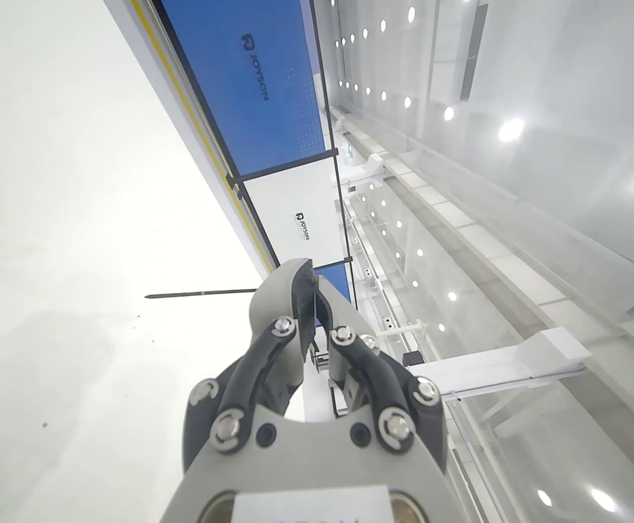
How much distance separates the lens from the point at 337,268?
275.6cm

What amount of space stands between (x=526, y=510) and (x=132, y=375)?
5.48m

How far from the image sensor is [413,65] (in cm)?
635.9

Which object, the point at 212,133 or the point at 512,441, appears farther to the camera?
the point at 512,441

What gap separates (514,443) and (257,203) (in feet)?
16.44

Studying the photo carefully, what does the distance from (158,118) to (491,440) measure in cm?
563.7

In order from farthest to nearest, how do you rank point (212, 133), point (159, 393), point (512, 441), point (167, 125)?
point (512, 441) → point (212, 133) → point (167, 125) → point (159, 393)

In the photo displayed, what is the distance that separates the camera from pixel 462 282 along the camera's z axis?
14.086 ft

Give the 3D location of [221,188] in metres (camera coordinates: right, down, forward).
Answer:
(-0.792, -0.756, 1.951)

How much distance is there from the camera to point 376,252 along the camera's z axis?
6630 millimetres

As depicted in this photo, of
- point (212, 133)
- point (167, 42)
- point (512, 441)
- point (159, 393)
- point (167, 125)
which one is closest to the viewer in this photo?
point (159, 393)

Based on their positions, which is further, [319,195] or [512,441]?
[512,441]

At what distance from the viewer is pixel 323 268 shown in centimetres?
272.6

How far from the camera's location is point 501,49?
12.833 ft

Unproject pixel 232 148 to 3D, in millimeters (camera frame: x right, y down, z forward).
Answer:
(-733, -1159, 2048)

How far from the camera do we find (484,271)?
3867 mm

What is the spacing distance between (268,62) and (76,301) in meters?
2.20

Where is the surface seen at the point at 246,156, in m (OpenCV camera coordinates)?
(-0.616, -1.115, 2.103)

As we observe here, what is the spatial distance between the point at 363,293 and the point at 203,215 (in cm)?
587.2

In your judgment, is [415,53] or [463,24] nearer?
[463,24]

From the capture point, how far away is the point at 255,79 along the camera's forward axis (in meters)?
1.72

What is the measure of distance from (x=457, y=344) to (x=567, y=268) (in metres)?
2.31

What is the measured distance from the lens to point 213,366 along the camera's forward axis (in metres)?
0.31
